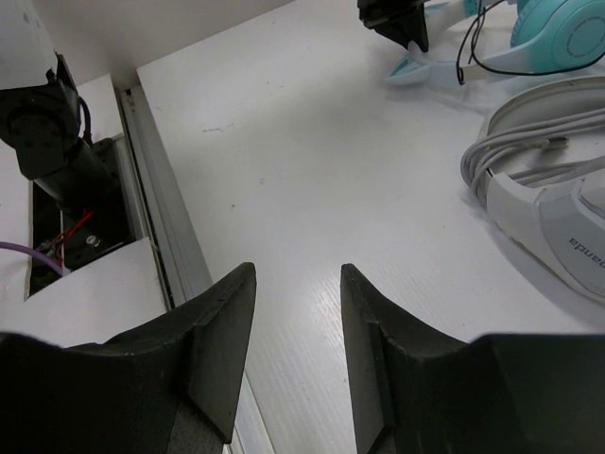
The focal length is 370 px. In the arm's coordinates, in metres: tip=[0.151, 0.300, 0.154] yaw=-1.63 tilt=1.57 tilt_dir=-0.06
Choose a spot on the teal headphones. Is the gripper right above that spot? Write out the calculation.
Teal headphones: at (558, 37)
Going straight down, the gripper lands at: (344, 379)
Error right in the image ≈ 0.214 m
Error up in the image ≈ 0.257 m
Image right, in the arm's axes = (cos(yaw), sin(yaw)) = (cos(-1.63), sin(-1.63)) = (-0.059, -0.998)
Image up, in the arm's axes = (-sin(yaw), cos(yaw)) = (0.998, -0.059)
Move = error right × image right + error up × image up = 0.214 × (-0.059, -0.998) + 0.257 × (0.998, -0.059) = (0.244, -0.229) m
New position = tip + move = (0.151, 0.300) + (0.244, -0.229) = (0.395, 0.071) m
Length of the move = √(0.244² + (-0.229)²) = 0.335 m
Lined up (within 0.02 m)? 0.335 ≥ 0.02, so no
